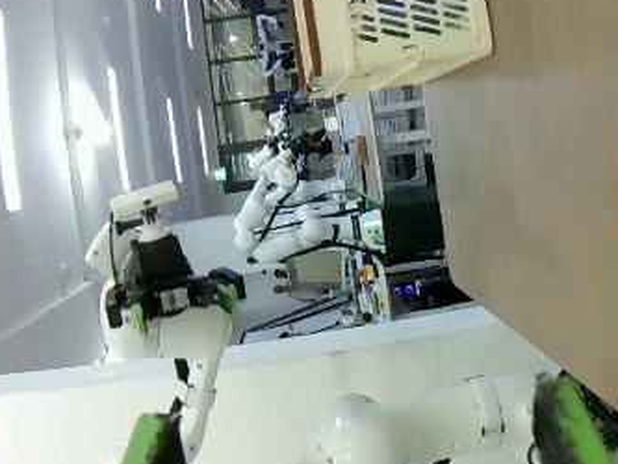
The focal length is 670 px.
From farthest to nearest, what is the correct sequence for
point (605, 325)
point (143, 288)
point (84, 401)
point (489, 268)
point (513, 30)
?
point (84, 401)
point (489, 268)
point (143, 288)
point (513, 30)
point (605, 325)

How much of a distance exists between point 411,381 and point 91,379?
981 millimetres

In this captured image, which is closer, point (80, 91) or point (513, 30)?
point (513, 30)

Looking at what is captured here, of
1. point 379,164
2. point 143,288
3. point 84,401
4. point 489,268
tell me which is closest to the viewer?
point 143,288

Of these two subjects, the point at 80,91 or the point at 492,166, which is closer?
the point at 492,166

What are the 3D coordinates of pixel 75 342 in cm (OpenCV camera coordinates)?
(-138.1, 64.7, 371.6)

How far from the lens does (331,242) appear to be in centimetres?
322.2

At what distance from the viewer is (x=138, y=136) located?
5.445 metres

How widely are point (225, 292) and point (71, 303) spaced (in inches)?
129.44

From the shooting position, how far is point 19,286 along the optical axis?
3.114 m

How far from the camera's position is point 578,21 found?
1.611 ft

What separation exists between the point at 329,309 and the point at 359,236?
0.800 metres

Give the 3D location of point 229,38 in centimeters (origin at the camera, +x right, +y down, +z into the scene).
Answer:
(-76.2, -179.9, 599.1)

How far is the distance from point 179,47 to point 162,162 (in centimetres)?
110.1

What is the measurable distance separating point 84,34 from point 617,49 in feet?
15.165

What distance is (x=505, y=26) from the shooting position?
66.3cm

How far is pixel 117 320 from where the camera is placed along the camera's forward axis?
735mm

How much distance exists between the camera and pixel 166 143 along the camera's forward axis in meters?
5.709

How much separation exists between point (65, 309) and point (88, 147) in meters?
1.245

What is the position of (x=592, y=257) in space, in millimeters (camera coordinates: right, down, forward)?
(248, 23, 545)

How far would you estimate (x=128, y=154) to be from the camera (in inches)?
207.12

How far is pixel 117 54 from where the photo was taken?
5.149 meters

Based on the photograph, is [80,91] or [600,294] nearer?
[600,294]
